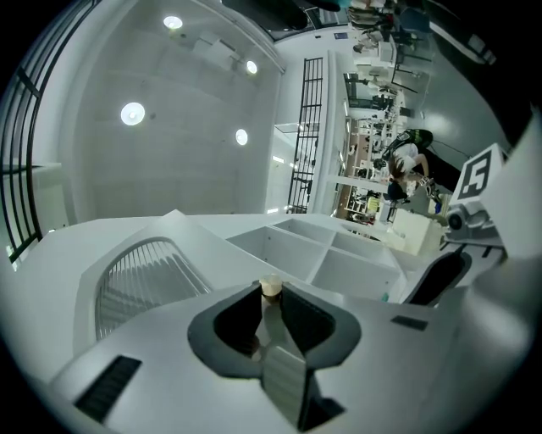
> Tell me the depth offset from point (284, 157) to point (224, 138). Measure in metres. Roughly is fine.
Approximately -2.0 m
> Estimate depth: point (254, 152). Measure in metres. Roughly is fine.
Approximately 5.3 m
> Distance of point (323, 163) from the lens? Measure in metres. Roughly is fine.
Approximately 4.1 m
